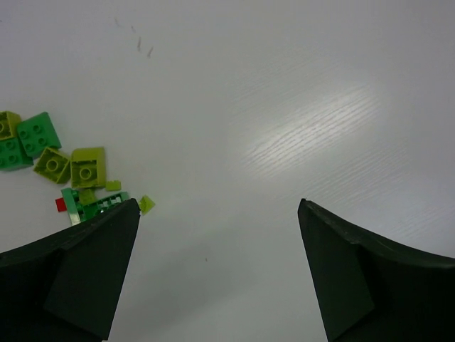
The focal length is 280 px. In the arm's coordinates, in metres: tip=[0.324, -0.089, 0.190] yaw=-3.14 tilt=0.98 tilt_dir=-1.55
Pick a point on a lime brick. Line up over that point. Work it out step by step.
Lime brick: pixel (10, 119)
Spot straight below the gripper: (227, 204)
Gap right in the picture ≈ -0.247 m
Gap up in the picture ≈ 0.097 m
Picture right, in the arm's axes = (cos(yaw), sin(yaw)) = (cos(-3.14), sin(-3.14)) = (-1.000, -0.002)
Picture up, in the arm's axes = (-sin(yaw), cos(yaw)) = (0.002, -1.000)
Move = gap right · picture right + gap up · picture up = -0.247 · (-1.000, -0.002) + 0.097 · (0.002, -1.000) = (0.247, -0.097) m
Goal = tip + move = (0.324, -0.089) + (0.247, -0.097) = (0.571, -0.186) m
Length of the move = √(0.247² + (-0.097)²) = 0.265 m
Lined up before moving (within 0.02 m)? 0.265 ≥ 0.02, so no
